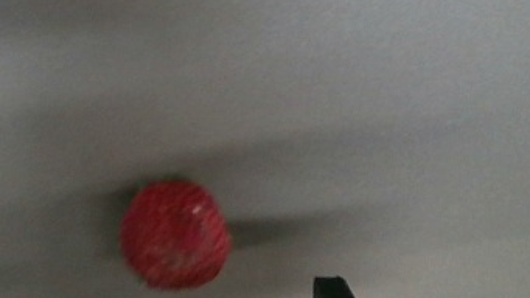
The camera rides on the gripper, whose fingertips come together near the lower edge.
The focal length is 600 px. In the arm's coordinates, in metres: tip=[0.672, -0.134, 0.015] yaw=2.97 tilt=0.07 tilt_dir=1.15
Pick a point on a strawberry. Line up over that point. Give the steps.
Strawberry: pixel (174, 236)
Spot straight below the gripper: (140, 277)
Offset right in the image ≈ 0.010 m
Offset up in the image ≈ 0.013 m
Image right, in the arm's axes = (cos(yaw), sin(yaw)) = (cos(2.97), sin(2.97)) = (-0.985, 0.171)
Image up, in the arm's axes = (-sin(yaw), cos(yaw)) = (-0.171, -0.985)
Move = offset right · image right + offset up · image up = 0.010 · (-0.985, 0.171) + 0.013 · (-0.171, -0.985) = (-0.012, -0.011) m
New position = tip + move = (0.672, -0.134) + (-0.012, -0.011) = (0.660, -0.145) m
Distance to move = √((-0.012)² + (-0.011)²) = 0.016 m
Lined up before moving (within 0.02 m)? 0.016 < 0.02, so yes
